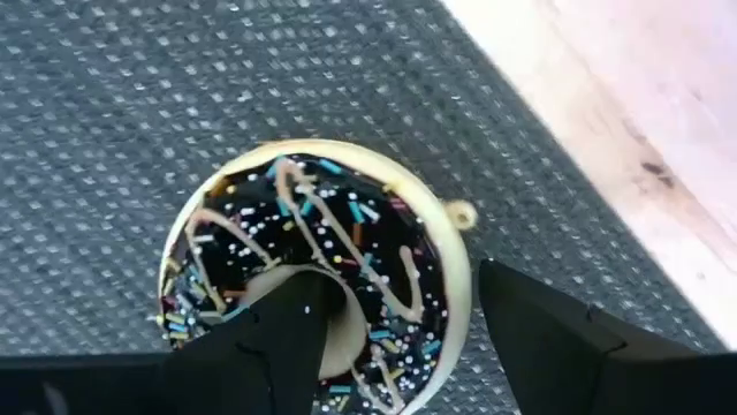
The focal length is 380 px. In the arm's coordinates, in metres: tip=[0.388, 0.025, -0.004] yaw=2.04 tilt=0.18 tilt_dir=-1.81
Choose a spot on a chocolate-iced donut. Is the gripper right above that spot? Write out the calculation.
Chocolate-iced donut: pixel (336, 234)
Where the gripper would land: (406, 273)
Gap right in the picture ≈ -0.015 m
Gap up in the picture ≈ 0.020 m
Picture right, in the arm's axes = (cos(yaw), sin(yaw)) = (cos(2.04), sin(2.04)) = (-0.452, 0.892)
Picture up, in the arm's axes = (-sin(yaw), cos(yaw)) = (-0.892, -0.452)
Move = gap right × picture right + gap up × picture up = -0.015 × (-0.452, 0.892) + 0.020 × (-0.892, -0.452) = (-0.011, -0.022) m
New position = tip + move = (0.388, 0.025) + (-0.011, -0.022) = (0.377, 0.003) m
Distance to move = √((-0.011)² + (-0.022)²) = 0.025 m
Lined up (within 0.02 m)? 0.025 ≥ 0.02, so no
